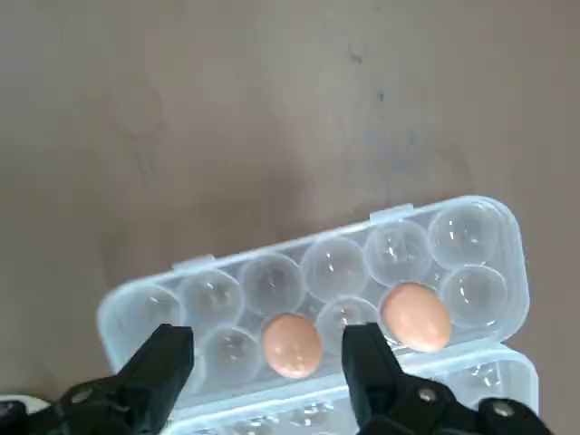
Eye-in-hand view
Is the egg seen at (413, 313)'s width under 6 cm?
yep

